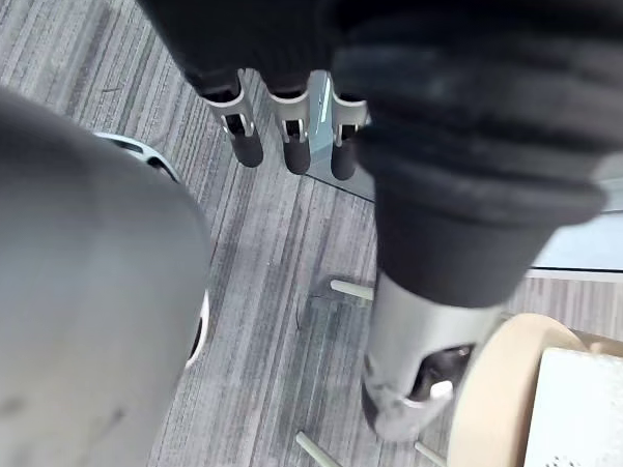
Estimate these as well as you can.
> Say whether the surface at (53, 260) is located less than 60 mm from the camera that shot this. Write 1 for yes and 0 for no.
0
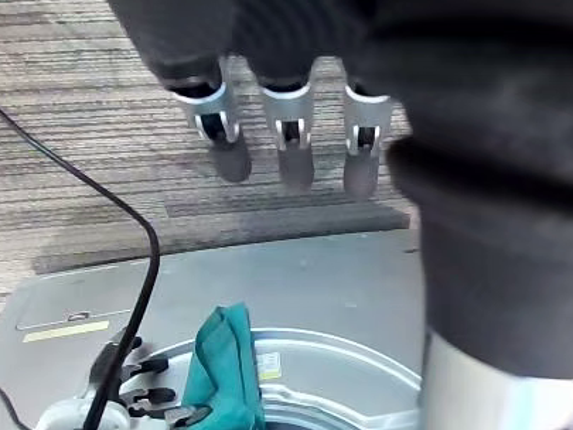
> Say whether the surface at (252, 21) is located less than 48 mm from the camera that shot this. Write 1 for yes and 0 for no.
0
